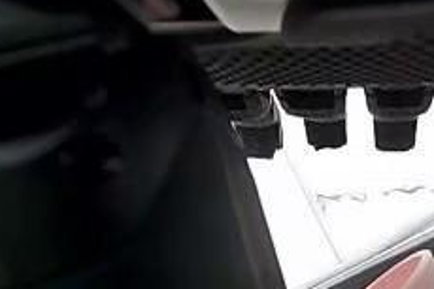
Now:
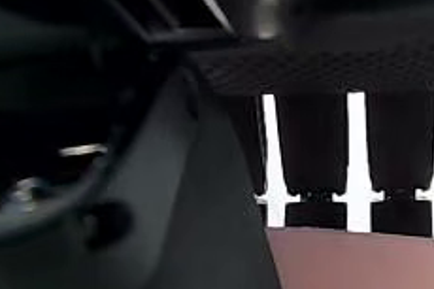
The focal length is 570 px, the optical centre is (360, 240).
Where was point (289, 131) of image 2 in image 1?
moved
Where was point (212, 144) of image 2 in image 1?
on the gripper
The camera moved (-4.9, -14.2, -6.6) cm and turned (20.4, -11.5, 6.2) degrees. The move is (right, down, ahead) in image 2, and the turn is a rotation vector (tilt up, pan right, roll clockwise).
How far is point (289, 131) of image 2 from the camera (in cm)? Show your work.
In image 1: it moved, so can't triangulate
Depth: about 12.4 cm
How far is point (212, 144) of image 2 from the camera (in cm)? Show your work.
In image 1: it moves with the camera, so can't triangulate
Depth: about 6.0 cm
